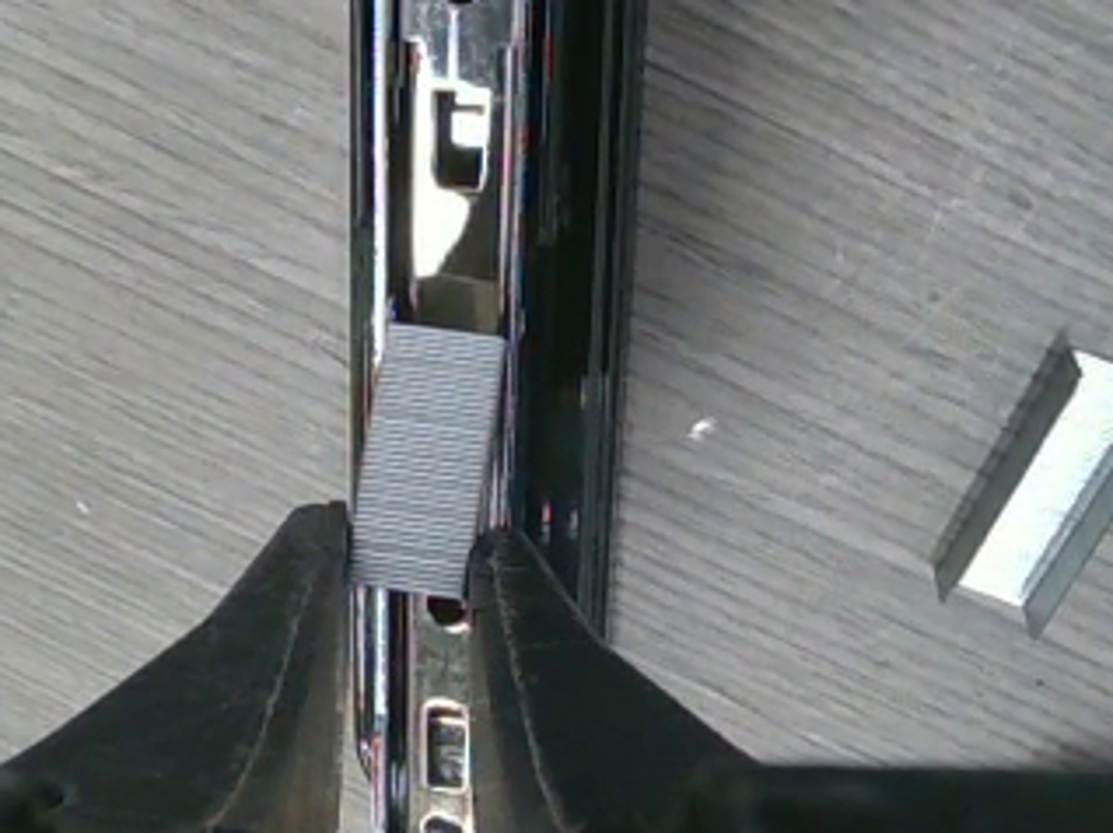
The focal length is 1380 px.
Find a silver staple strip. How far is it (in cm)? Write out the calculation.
Position in the image: (414, 523)
Opposite edges: (403, 593), (448, 331)
Size in the image = sqrt((448 - 403)^2 + (593 - 331)^2) = 266 px
Physical size ≈ 2.6 cm
Distance = focal length * physical size / size in the image = 1380 * 2.6 / 266 = 13.5 cm
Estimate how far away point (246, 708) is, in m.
0.091
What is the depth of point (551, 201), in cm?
14.3
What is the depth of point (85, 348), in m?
0.191
